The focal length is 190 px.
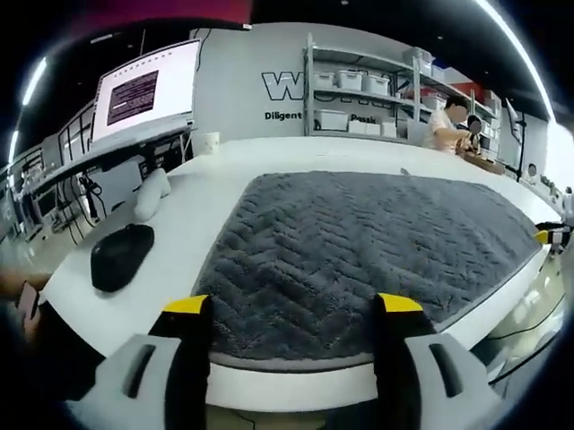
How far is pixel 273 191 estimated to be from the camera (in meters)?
0.28

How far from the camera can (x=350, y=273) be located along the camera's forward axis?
13.8 cm

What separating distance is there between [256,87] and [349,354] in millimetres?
2946

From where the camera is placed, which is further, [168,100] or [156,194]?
[168,100]

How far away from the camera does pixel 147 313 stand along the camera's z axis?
0.328 ft

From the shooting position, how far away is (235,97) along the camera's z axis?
2267 millimetres

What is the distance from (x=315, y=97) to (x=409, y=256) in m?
2.87

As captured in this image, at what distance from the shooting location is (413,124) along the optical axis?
142.8 centimetres

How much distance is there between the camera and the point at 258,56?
201.8cm

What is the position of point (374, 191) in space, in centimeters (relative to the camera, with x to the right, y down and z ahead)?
(13.5, -3.8, 28.5)

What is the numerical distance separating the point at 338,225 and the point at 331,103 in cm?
286.9

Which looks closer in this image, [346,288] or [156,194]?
[346,288]

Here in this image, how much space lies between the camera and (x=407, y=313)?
7.7cm

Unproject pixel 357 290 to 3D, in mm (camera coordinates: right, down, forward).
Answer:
(47, 54, 122)

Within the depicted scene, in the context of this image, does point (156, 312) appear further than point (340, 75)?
No

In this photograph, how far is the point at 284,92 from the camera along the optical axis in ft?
7.70

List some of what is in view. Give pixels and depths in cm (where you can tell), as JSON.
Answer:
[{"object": "black pouch-like case", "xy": [121, 255]}, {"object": "grey towel", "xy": [359, 251], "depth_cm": 16.1}, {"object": "large monitor", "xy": [143, 90]}, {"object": "grey wall", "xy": [242, 81], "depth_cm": 217.0}, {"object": "white table", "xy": [260, 157]}]

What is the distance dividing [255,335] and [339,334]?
0.05 m
